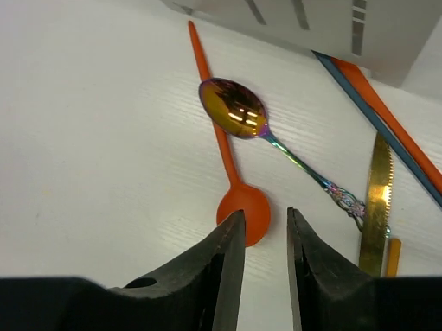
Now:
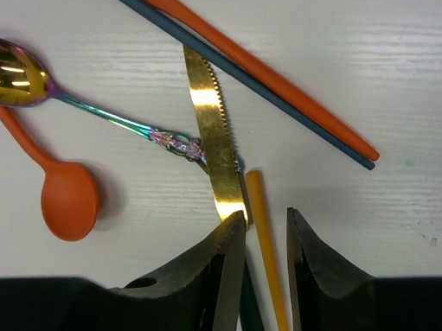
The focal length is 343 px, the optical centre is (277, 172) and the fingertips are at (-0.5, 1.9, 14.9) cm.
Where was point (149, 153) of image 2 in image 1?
[318, 200]
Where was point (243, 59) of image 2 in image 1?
[419, 156]
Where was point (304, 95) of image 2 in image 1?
out of view
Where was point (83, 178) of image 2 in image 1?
[262, 202]
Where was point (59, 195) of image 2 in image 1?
[235, 207]
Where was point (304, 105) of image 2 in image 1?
out of view
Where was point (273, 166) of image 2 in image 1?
[413, 240]
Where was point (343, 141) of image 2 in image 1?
out of view
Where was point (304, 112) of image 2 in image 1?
out of view
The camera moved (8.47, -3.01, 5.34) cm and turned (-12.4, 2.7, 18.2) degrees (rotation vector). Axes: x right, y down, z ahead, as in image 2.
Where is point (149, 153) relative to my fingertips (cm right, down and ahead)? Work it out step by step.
Same point in image 1: (318, 200)
Lens distortion: small
With the camera's turn undone = (318, 200) rotated by (12.4, -2.7, -18.2) degrees = (297, 115)
Parallax in x = 297 - 149 = 148 px
Pixels from centre = 297 - 277 = 20 px
Depth = (focal length * move right - pixels from centre * move ahead) / parallax = (343 * 8.47 - 20 * 5.34) / 148 = (2905.21 - 106.8) / 148 = 2798.41 / 148 = 18.9 cm
Right of the camera = (x - centre x) * depth / focal length = (149 - 277) * 18.9 / 343 = -7.1 cm
Down from the camera = (y - centre y) * depth / focal length = (153 - 172) * 18.9 / 343 = -1.0 cm
Offset = (right, down, depth) - fingertips = (-7.1, -1.0, 18.9) - (-0.5, 1.9, 14.9) = (-6.6, -2.9, 4.0) cm
Between the fingers? no
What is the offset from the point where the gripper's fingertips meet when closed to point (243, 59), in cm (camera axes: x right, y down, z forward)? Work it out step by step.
Same point in image 1: (419, 156)
Lens distortion: small
With the camera's turn undone = (419, 156) rotated by (12.4, -2.7, -18.2) degrees = (383, 39)
Parallax in x = 383 - 243 = 140 px
Pixels from centre = 383 - 277 = 106 px
Depth = (focal length * move right - pixels from centre * move ahead) / parallax = (343 * 8.47 - 106 * 5.34) / 140 = (2905.21 - 566.04) / 140 = 2339.17 / 140 = 16.7 cm
Right of the camera = (x - centre x) * depth / focal length = (243 - 277) * 16.7 / 343 = -1.7 cm
Down from the camera = (y - centre y) * depth / focal length = (59 - 172) * 16.7 / 343 = -5.5 cm
Offset = (right, down, depth) - fingertips = (-1.7, -5.5, 16.7) - (-0.5, 1.9, 14.9) = (-1.2, -7.4, 1.8) cm
Between the fingers? no
